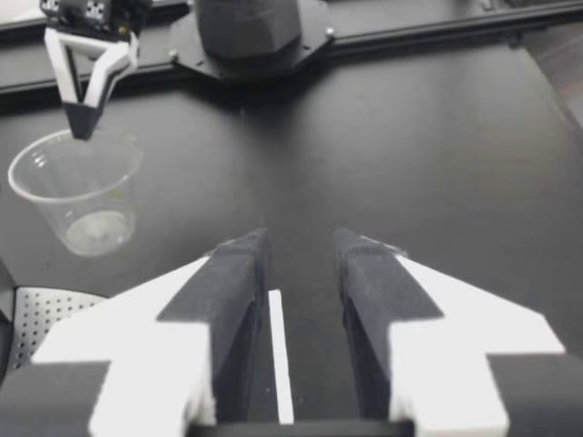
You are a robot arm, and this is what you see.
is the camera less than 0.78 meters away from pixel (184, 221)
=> Yes
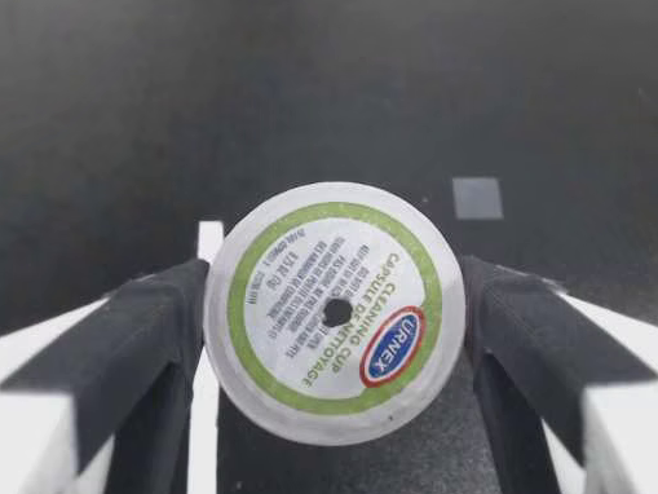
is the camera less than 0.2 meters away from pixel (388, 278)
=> Yes
